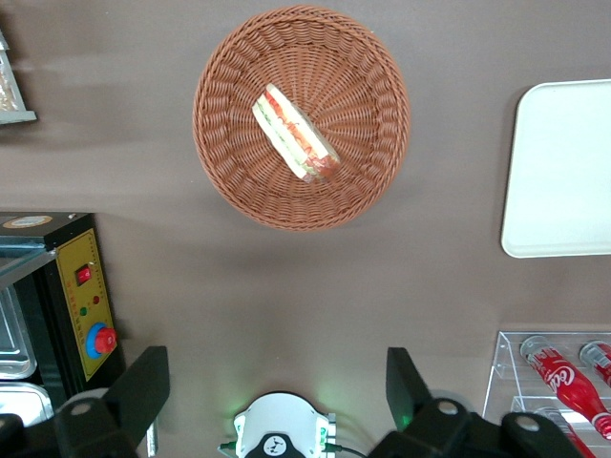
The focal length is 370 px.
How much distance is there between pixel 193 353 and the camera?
696mm

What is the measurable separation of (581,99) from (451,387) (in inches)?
20.88

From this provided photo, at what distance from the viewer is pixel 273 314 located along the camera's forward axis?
661 millimetres

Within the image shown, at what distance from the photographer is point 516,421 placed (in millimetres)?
97

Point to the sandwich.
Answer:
(294, 134)

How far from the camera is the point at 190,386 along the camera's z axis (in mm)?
723

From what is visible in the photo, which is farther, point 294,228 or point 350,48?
point 294,228

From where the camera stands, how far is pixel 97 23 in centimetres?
51.3

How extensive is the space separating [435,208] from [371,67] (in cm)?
23.7

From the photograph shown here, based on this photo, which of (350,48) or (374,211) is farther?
(374,211)

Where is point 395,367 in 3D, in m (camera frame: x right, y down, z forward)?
(0.031, 0.047, 0.130)

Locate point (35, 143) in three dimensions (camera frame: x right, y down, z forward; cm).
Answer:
(-42.4, -14.1, 57.2)

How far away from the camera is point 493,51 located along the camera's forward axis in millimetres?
509

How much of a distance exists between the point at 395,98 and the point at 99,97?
1.408 feet

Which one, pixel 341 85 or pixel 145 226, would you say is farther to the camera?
pixel 145 226

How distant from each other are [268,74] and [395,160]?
21.3 centimetres

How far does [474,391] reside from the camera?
2.309 ft

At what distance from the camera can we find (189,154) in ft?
1.869

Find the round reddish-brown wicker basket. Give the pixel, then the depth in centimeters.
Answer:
(229, 172), 54.5 centimeters

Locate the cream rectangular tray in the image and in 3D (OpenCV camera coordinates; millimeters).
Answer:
[562, 162], at (384, -108, 554)

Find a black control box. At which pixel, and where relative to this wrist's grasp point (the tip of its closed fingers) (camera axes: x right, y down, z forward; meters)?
(82, 297), offset (-0.340, 0.046, 0.411)
